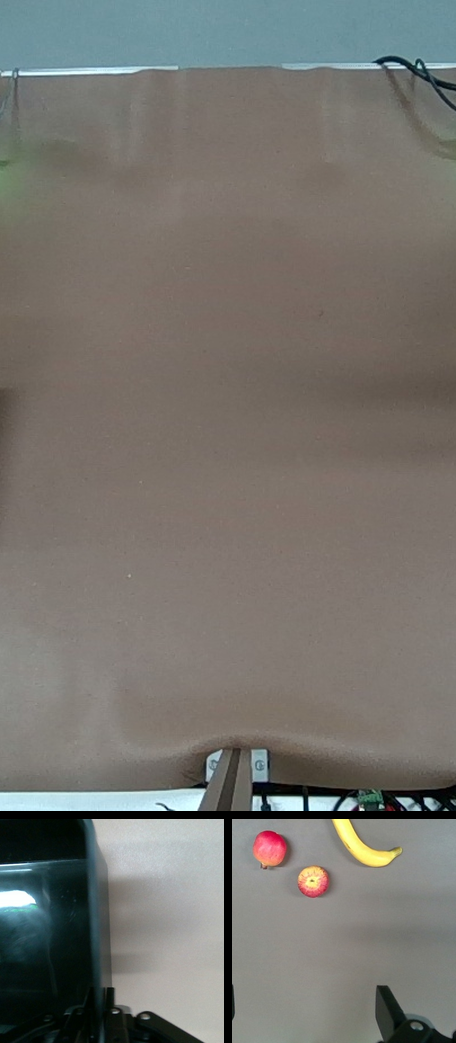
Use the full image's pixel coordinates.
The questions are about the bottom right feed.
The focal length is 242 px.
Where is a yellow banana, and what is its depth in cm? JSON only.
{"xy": [358, 845], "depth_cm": 54.9}
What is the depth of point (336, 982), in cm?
65.3
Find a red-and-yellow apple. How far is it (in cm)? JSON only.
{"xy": [313, 881], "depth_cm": 54.0}
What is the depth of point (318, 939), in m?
0.633
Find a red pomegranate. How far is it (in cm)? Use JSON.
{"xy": [269, 848], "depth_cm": 52.9}
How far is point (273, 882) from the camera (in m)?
0.613
